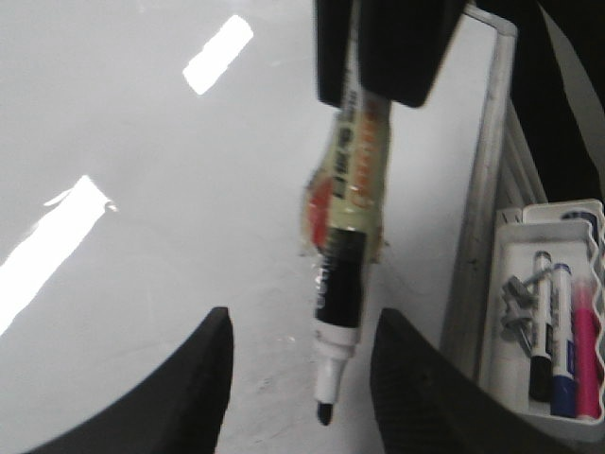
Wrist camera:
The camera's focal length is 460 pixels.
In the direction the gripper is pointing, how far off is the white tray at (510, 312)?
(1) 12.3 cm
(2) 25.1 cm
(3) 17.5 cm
(2)

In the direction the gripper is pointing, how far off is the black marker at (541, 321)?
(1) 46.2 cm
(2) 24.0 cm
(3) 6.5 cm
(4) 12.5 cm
(2)

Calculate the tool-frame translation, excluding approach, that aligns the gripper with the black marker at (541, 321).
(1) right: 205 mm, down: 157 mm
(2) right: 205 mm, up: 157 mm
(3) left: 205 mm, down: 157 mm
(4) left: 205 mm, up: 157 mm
(1)

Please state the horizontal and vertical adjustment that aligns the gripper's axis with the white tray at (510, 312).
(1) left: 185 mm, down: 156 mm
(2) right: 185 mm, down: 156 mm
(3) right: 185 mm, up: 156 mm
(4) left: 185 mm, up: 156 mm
(2)

